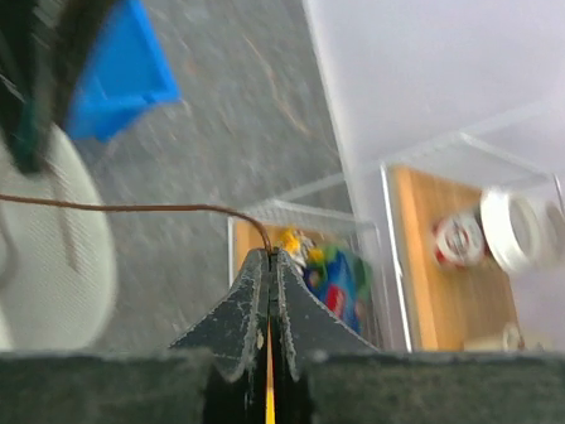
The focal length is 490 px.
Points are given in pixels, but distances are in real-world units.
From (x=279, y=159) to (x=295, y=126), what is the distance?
0.072 meters

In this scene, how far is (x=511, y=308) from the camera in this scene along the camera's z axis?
1.747 feet

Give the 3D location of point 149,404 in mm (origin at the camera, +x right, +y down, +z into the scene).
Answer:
(-10, 14, 37)

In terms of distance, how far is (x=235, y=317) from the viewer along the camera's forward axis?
0.094 m

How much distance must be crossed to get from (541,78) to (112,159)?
530mm

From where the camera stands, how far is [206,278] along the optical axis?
582mm

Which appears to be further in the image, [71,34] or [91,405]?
[71,34]

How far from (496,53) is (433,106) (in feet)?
0.357

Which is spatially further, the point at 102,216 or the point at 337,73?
the point at 337,73

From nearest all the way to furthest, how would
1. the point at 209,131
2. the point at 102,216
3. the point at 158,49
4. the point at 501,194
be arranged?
1. the point at 102,216
2. the point at 501,194
3. the point at 158,49
4. the point at 209,131

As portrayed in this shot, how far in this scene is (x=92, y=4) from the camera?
0.591 feet

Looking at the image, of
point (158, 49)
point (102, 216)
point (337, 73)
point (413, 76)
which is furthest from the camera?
point (337, 73)

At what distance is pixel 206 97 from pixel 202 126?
4.4 centimetres

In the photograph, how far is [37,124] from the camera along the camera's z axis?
0.674 ft

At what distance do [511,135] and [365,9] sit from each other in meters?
0.316

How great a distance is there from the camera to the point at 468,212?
1.390 feet

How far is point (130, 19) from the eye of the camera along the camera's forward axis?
18.64 inches

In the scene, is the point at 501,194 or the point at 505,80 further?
the point at 505,80

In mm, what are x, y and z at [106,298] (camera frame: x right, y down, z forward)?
(-89, 44, 249)

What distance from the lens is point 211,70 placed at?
0.666 meters

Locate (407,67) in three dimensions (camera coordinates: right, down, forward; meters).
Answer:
(0.190, -0.219, 0.744)

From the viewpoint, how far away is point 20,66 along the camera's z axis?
0.635 feet

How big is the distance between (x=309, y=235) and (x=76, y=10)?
507mm
